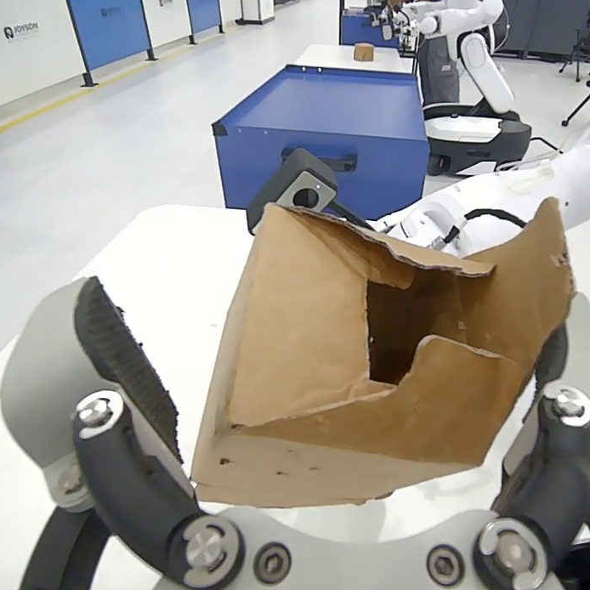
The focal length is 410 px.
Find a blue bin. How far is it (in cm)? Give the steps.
Position in the image: (361, 122)
Edges: (214, 135), (427, 148)
Span in pixels = sqrt((427 - 214)^2 + (148 - 135)^2) = 213 px
Real span: about 40.0 cm
Depth = focal length * real span / span in pixels = 410 * 40.0 / 213 = 77.0 cm
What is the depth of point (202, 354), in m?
0.48
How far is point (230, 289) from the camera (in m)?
0.58
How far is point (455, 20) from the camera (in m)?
2.03
